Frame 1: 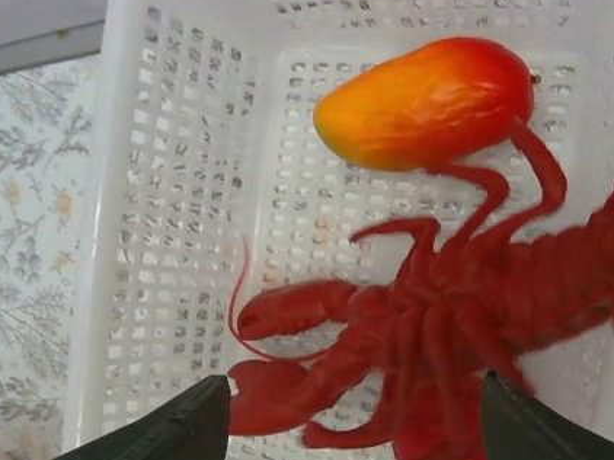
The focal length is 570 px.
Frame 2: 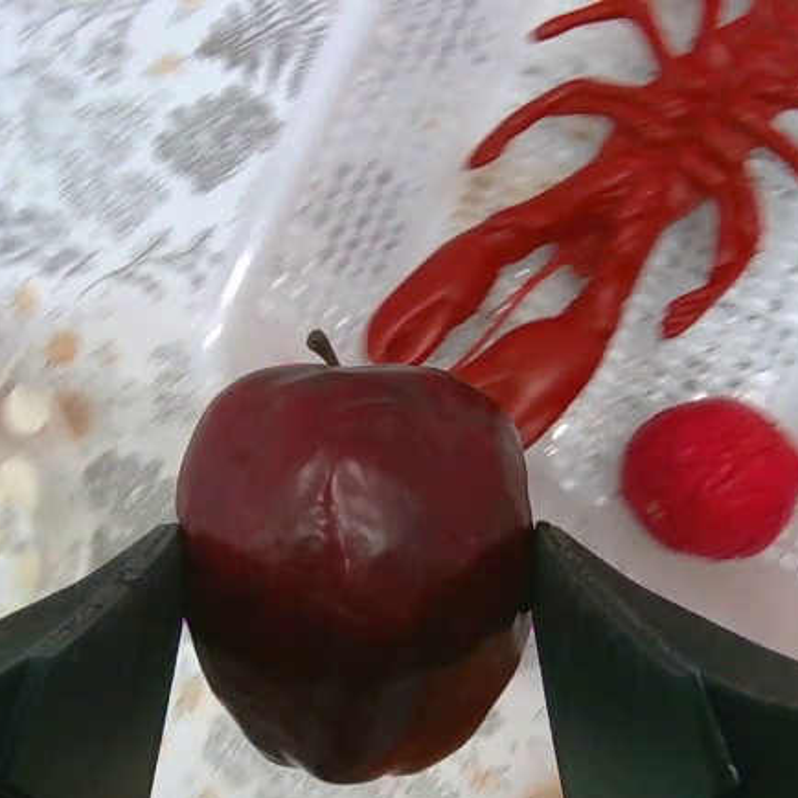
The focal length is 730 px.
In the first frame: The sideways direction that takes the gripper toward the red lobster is right.
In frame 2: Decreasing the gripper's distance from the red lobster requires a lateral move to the right.
